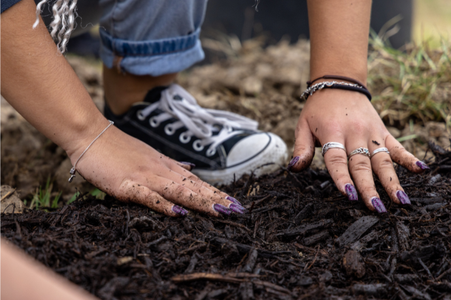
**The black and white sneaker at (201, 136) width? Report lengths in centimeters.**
8.0 cm.

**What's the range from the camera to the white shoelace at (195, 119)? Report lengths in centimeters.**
58.1 cm.

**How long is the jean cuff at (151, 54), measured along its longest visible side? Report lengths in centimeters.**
12.5 cm.

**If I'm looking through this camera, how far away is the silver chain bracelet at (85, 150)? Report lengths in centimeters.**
43.4 cm.

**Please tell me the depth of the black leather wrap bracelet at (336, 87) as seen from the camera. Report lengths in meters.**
0.471 m.

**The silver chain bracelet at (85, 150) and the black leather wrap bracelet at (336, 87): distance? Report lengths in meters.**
0.257 m.

